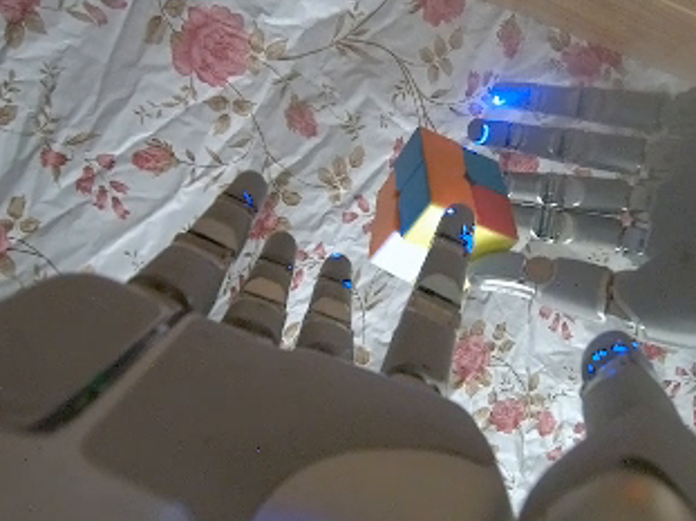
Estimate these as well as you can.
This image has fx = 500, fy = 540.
the surface at <527, 412> depth (from camera): 68.1 cm.
the surface at <605, 30> distance from viewpoint: 57.0 cm.
the surface at <23, 224> ↔ the surface at <171, 99> distance: 19.7 cm.
the surface at <289, 157> range from camera: 58.4 cm.
